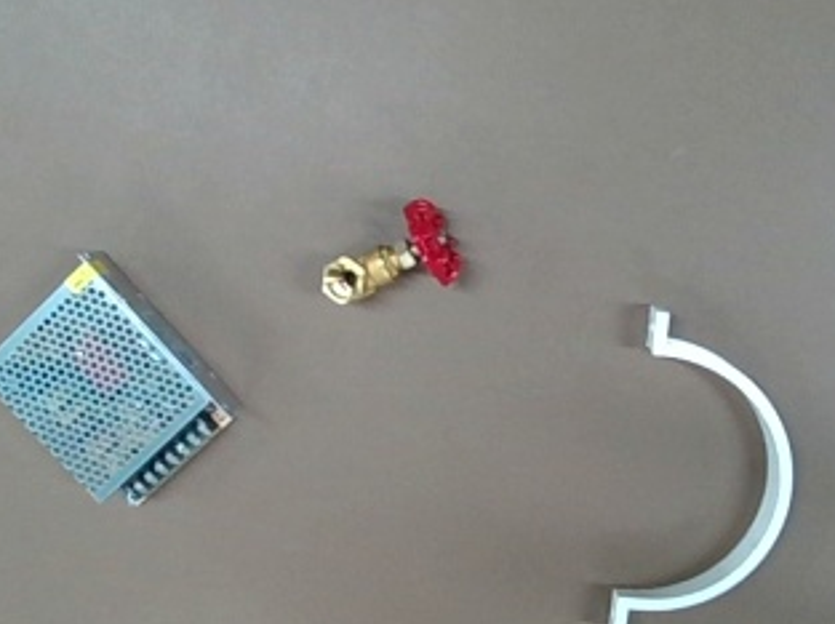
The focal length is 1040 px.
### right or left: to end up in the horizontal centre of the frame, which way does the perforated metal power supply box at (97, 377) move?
right

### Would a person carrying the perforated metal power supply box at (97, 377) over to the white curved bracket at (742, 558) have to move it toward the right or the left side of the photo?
right

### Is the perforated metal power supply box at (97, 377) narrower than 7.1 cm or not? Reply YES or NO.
NO

